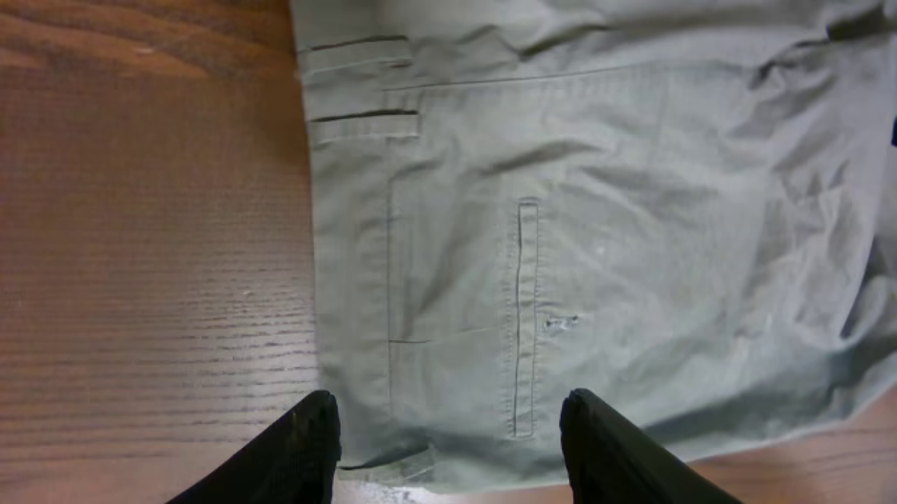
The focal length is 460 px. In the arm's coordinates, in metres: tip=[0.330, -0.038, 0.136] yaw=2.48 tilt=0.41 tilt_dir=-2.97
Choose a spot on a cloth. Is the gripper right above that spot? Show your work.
Cloth: pixel (599, 161)
Spot straight below the gripper: (370, 276)
Error right in the picture ≈ 0.127 m
Error up in the picture ≈ 0.060 m
Picture right, in the arm's axes = (cos(yaw), sin(yaw)) = (cos(2.48), sin(2.48)) = (-0.789, 0.614)
Picture up, in the arm's axes = (-sin(yaw), cos(yaw)) = (-0.614, -0.789)
Move = error right × picture right + error up × picture up = 0.127 × (-0.789, 0.614) + 0.060 × (-0.614, -0.789) = (-0.137, 0.031) m
Target = tip + move = (0.330, -0.038) + (-0.137, 0.031) = (0.193, -0.007) m
Distance to move = √((-0.137)² + 0.031²) = 0.140 m
Lined up (within 0.02 m)? 0.140 ≥ 0.02, so no
